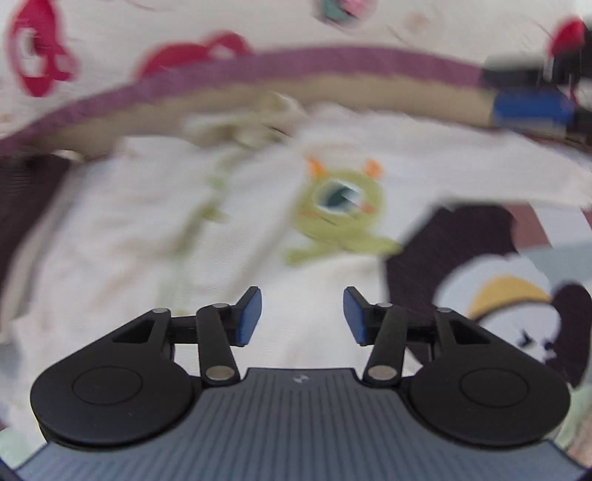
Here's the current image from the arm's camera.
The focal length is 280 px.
**Give the depth of the surface at 411,179 relative to the camera. Tell me briefly.**
Estimated at 31.8 cm.

**Depth-wise, the surface at 285,343 or the surface at 161,266: which comes first? Tell me briefly.**
the surface at 285,343

**Note to self: check how much farther the surface at 494,124 is from the camera than the surface at 348,47. Tell me briefly.**
It's 7.4 cm deeper.

**Where along the depth axis is the surface at 527,282, counting from the camera? Tell me briefly.**
Its depth is about 23.0 cm.

**camera to the surface at 155,247 distance pls
Tell me briefly.**
About 28.5 cm from the camera.

